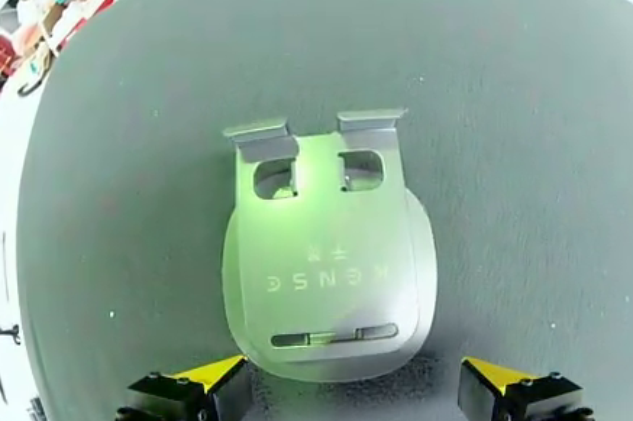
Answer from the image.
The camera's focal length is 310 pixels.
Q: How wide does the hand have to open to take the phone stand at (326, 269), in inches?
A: 3.3 in
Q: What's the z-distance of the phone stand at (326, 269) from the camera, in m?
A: 0.097 m
